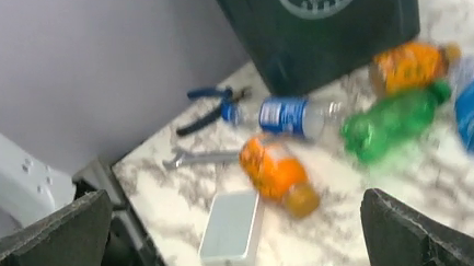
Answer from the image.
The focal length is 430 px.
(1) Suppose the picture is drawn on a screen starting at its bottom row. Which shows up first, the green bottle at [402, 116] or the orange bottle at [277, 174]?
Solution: the orange bottle
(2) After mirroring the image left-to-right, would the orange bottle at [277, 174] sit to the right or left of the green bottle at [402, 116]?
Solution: right
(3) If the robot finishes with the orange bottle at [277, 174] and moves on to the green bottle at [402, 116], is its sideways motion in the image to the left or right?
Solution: right
